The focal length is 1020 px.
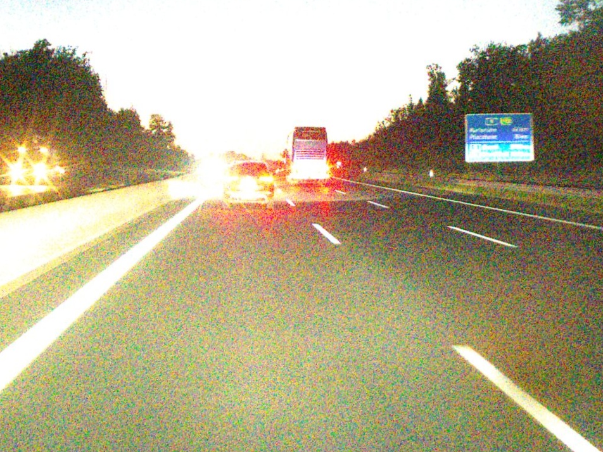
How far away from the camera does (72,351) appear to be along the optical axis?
8451 millimetres

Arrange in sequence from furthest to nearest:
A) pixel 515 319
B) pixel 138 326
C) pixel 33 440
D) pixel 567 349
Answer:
pixel 515 319 > pixel 138 326 > pixel 567 349 > pixel 33 440

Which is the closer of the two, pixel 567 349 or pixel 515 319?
pixel 567 349

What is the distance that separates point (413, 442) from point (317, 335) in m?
3.53

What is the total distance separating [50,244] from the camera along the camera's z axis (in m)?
15.9

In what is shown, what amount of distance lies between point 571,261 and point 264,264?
5.32 meters

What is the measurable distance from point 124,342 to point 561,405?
3.83 m

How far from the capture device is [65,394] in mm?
6942

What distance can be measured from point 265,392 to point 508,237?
1665 cm

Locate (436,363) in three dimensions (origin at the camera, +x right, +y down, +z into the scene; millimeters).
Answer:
(1079, 1041, 8309)

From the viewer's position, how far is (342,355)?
8592 millimetres

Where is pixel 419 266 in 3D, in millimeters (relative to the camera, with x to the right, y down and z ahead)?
(1839, 601, 16099)

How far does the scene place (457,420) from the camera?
21.2ft

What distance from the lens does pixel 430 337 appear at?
944 cm

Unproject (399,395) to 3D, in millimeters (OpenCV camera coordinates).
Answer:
(668, 1106, 7153)

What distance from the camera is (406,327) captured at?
10134 mm

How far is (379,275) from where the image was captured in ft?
48.8

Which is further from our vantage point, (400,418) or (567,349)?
(567,349)

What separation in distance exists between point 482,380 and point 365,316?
10.3 ft

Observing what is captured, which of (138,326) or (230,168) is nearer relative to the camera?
(138,326)

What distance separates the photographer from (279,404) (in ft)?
22.1

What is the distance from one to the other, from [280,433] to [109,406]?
4.12 feet

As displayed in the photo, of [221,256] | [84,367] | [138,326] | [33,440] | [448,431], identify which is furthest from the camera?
[221,256]
